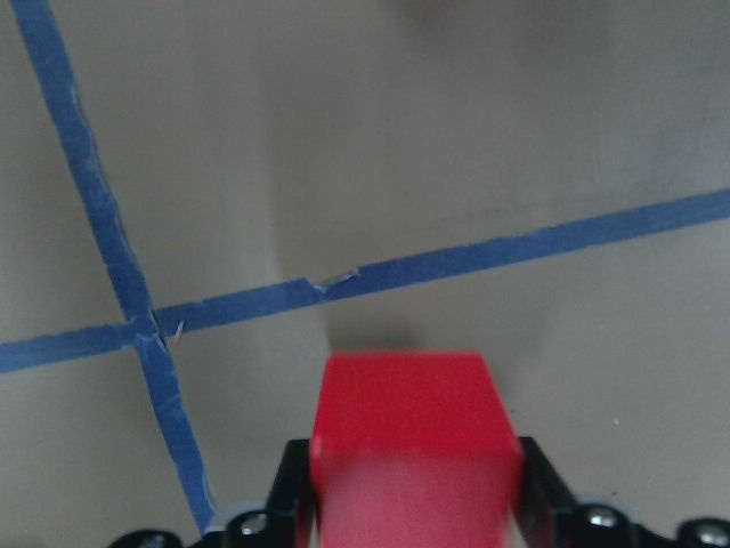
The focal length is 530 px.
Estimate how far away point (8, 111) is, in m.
0.15
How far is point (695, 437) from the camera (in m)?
0.20
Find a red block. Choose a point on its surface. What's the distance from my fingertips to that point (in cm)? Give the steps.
Where the fingertips would meet: pixel (409, 466), depth ≈ 16.0 cm
Red block: pixel (416, 457), depth ≈ 13.0 cm
Ahead = object depth - fingertip depth = 13.0 - 16.0 = -3.0 cm
Right of the fingertips ≈ 0.0 cm
Down from the fingertips ≈ -1.3 cm
Straight-line distance = √(ahead² + right² + down²) = √((-3.0)² + 0.0² + (-1.3)²) = 3.3 cm
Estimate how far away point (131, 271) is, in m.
0.17
